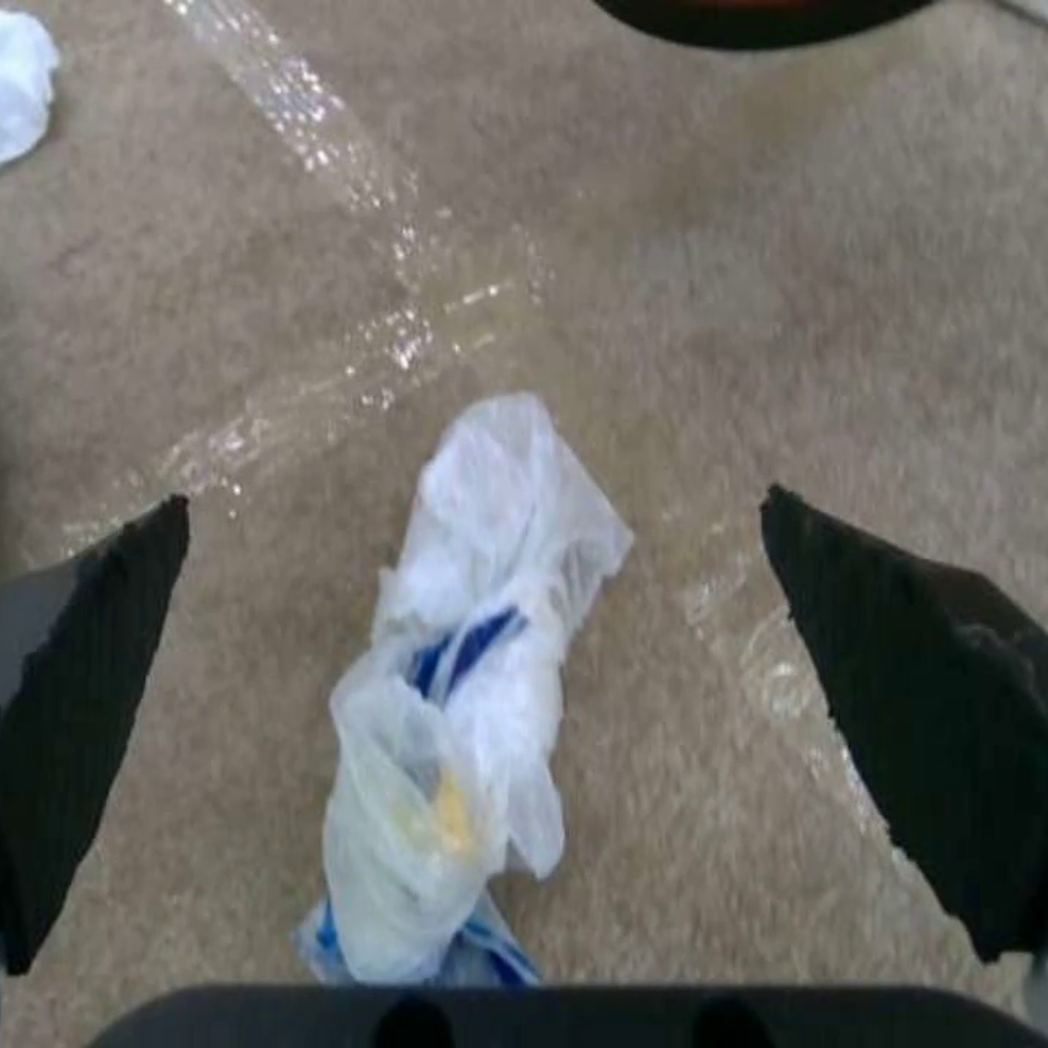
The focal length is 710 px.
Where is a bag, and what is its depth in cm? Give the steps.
Position in the image: (465, 728)
Edge pixels: (347, 670), (561, 718)
Span in the image = sqrt((561 - 347)^2 + (718 - 670)^2) = 219 px
Real span: about 6.0 cm
Distance = focal length * real span / span in the image = 710 * 6.0 / 219 = 19.5 cm
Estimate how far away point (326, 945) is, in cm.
18.9
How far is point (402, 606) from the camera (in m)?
0.207
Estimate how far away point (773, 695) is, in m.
0.223
